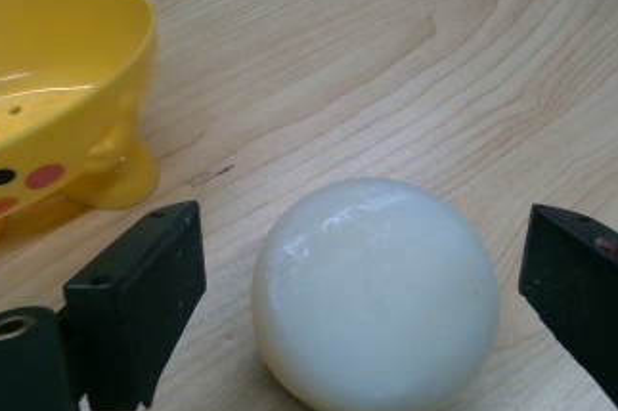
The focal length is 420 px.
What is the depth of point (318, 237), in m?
0.109
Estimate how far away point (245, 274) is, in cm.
14.2
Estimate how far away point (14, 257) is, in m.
0.141
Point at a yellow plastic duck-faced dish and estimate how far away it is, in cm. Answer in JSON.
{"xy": [6, 117], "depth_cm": 14.0}
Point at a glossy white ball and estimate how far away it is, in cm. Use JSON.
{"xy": [375, 299], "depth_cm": 10.1}
